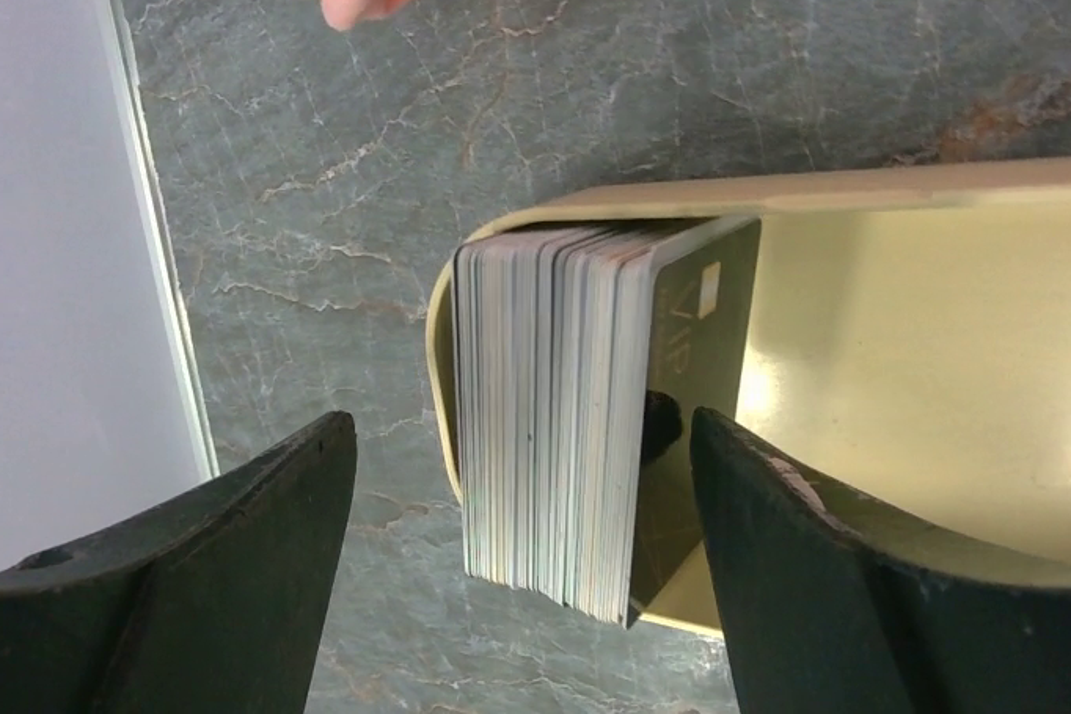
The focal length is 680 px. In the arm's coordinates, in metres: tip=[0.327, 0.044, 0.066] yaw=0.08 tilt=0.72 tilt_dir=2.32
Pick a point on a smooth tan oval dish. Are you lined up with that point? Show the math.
Smooth tan oval dish: at (964, 341)
Spot straight below the gripper: (520, 424)
Gap right in the image ≈ 0.084 m
Gap up in the image ≈ 0.016 m
Image right, in the arm's axes = (cos(yaw), sin(yaw)) = (cos(0.08), sin(0.08)) = (0.997, 0.080)
Image up, in the arm's axes = (-sin(yaw), cos(yaw)) = (-0.080, 0.997)
Move = gap right · image right + gap up · image up = 0.084 · (0.997, 0.080) + 0.016 · (-0.080, 0.997) = (0.082, 0.023) m
Goal = tip + move = (0.327, 0.044) + (0.082, 0.023) = (0.409, 0.067) m
Distance to move = √(0.082² + 0.023²) = 0.085 m
Lined up (within 0.02 m)? 0.085 ≥ 0.02, so no
